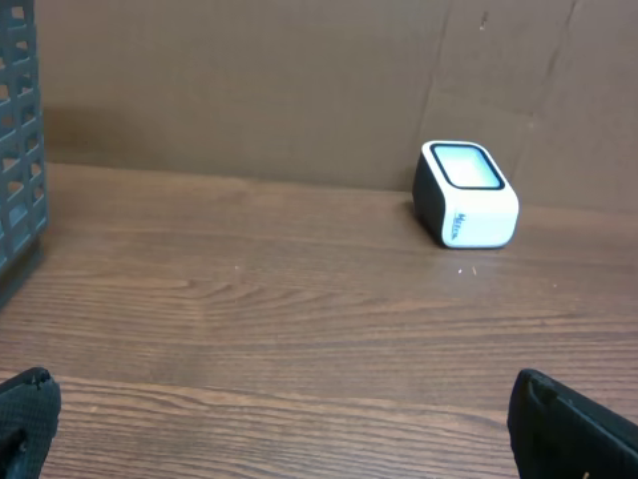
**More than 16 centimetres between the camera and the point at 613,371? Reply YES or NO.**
YES.

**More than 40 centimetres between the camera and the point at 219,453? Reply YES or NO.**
NO.

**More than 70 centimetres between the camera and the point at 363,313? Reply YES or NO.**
NO.

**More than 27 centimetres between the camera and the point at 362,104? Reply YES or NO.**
YES.

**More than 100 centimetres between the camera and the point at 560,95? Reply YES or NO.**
NO.

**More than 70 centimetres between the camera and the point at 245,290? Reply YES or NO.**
NO.

